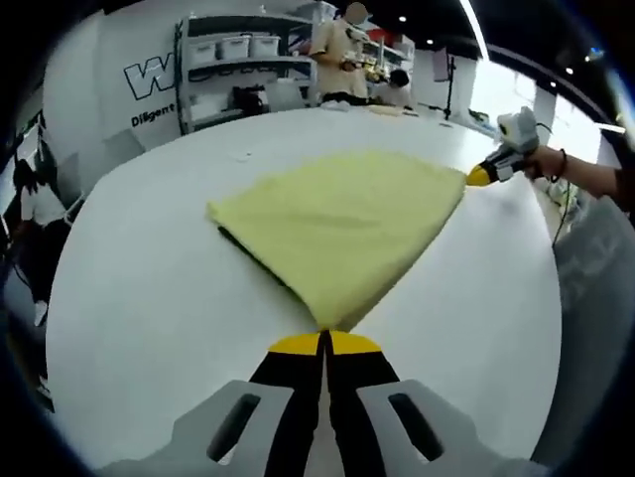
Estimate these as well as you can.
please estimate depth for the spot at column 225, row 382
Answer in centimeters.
10.0 centimeters
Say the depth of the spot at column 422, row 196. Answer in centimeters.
26.3 centimeters
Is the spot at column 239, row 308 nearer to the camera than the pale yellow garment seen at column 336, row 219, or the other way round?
The spot at column 239, row 308
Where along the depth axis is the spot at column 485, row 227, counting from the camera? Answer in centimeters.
22.5 centimeters
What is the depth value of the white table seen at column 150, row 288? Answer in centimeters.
14.6 centimeters
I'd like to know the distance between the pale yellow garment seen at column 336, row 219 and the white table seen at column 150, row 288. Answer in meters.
0.201 meters
